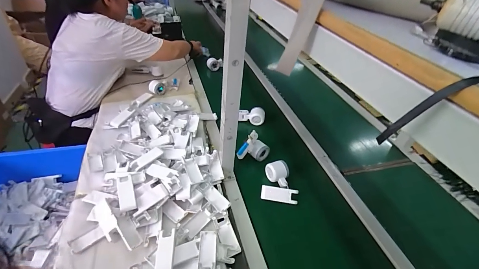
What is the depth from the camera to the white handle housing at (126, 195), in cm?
65.7
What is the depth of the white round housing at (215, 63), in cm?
134.0
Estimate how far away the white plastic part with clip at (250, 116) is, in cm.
100.5
